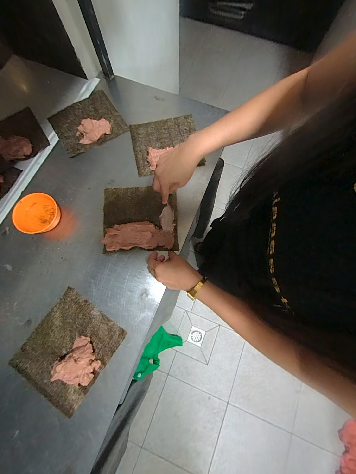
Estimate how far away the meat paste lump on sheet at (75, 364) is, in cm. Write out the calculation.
Opposite edges: (90, 338), (51, 381)
Physical size ~ 12.6 cm
Size in pixels = sqrt((90 - 51)**2 + (381 - 338)**2) = 58 px
Focal length ~ 170 px
Depth = focal length * physical size / size in pixels = 170 * 12.6 / 58 = 36.9 cm
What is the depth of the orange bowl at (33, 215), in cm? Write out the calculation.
Opposite edges: (12, 213), (61, 213)
Physical size ~ 12.7 cm
Size in pixels = 61 - 12 = 49 px
Depth = focal length * physical size / size in pixels = 170 * 12.7 / 49 = 44.1 cm
